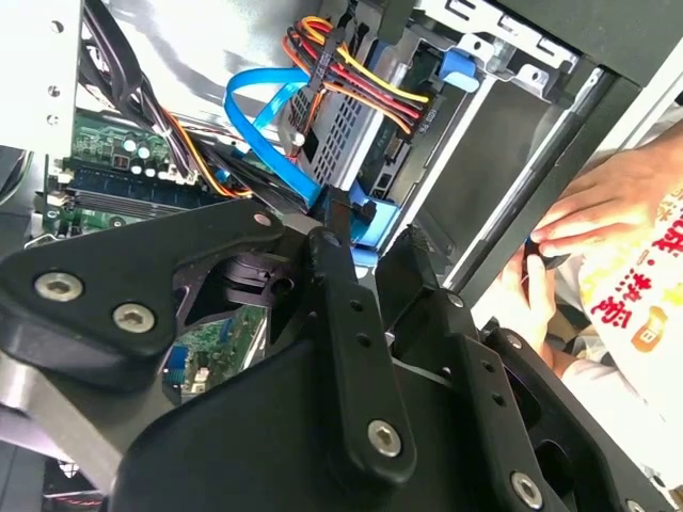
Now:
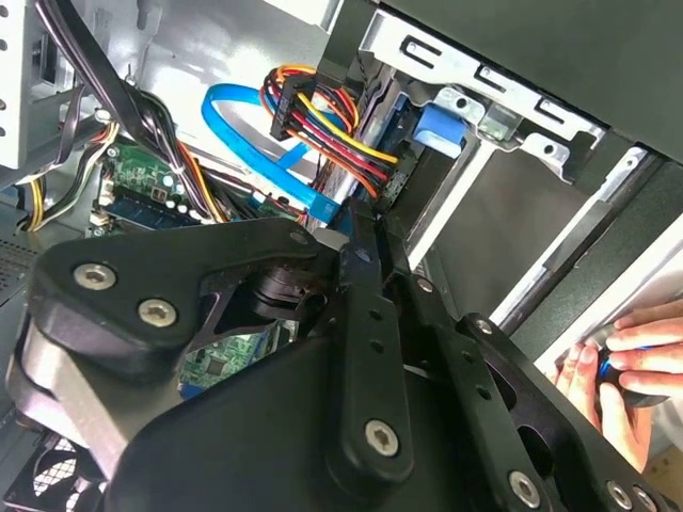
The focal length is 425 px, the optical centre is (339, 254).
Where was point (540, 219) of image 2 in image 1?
[508, 131]
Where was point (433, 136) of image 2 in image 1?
[460, 75]
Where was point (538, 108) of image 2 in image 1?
[538, 45]
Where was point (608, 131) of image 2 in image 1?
[581, 58]
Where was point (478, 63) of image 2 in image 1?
[501, 13]
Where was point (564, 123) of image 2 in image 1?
[554, 55]
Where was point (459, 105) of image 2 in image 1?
[475, 47]
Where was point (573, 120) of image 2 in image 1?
[560, 51]
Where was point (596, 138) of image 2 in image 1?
[572, 64]
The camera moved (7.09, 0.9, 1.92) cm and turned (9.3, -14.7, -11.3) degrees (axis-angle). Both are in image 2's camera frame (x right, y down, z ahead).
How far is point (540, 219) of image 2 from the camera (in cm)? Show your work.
Match in image 1: (508, 131)
Lens distortion: small
With the camera's turn undone = (508, 131) rotated by (-9.3, 14.7, 11.3) degrees = (662, 241)
Parallax in x = 662 - 540 = 122 px
Pixels from centre = 662 - 339 = 323 px
Depth = (focal length * move right - pixels from centre * move ahead) / parallax = (425 * 7.09 - 323 * 1.92) / 122 = (3013.25 - 620.16) / 122 = 2393.09 / 122 = 19.6 cm
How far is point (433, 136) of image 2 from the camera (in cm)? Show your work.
Match in image 1: (460, 75)
Lens distortion: small
With the camera's turn undone = (460, 75) rotated by (-9.3, 14.7, 11.3) degrees = (610, 175)
Parallax in x = 610 - 433 = 177 px
Pixels from centre = 610 - 339 = 271 px
Depth = (focal length * move right - pixels from centre * move ahead) / parallax = (425 * 7.09 - 271 * 1.92) / 177 = (3013.25 - 520.32) / 177 = 2492.93 / 177 = 14.1 cm
